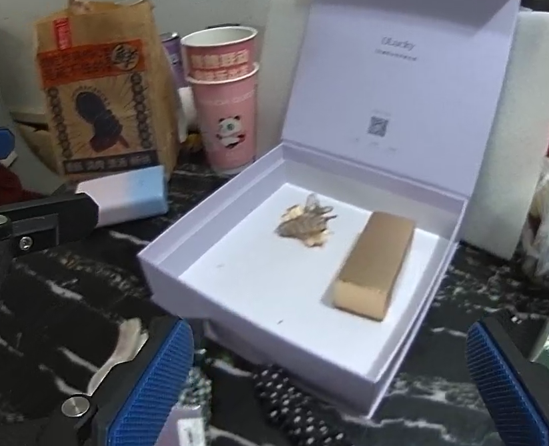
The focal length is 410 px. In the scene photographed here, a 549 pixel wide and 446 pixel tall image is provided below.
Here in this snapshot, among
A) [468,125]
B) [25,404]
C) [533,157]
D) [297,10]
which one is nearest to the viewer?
[25,404]

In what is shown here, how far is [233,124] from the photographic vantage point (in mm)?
480

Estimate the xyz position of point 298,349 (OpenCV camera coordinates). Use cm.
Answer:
(1.5, 8.4, 26.4)

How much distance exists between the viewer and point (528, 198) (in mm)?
330

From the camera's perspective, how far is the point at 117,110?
1.503 feet

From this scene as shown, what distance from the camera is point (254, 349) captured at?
0.303 meters

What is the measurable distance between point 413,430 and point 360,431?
0.039 meters

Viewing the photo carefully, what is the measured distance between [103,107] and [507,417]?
495 millimetres

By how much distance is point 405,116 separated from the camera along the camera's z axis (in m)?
0.385

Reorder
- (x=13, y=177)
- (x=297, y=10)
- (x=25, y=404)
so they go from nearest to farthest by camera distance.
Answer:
1. (x=25, y=404)
2. (x=297, y=10)
3. (x=13, y=177)

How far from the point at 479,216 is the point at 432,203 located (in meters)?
0.051

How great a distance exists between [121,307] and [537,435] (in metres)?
0.369

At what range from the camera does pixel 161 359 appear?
0.096m

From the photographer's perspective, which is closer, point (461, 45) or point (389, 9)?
point (461, 45)

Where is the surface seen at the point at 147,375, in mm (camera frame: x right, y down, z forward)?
(-31, 35, 89)

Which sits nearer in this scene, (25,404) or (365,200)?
(25,404)

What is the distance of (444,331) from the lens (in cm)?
32.5

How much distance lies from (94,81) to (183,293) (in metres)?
0.286

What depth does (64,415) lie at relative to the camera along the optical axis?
2.91 inches

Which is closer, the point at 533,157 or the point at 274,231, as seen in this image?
the point at 533,157

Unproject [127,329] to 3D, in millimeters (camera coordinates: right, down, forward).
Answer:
(-121, 85, 311)

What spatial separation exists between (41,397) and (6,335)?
0.301 feet

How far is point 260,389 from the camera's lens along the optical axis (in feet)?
0.936
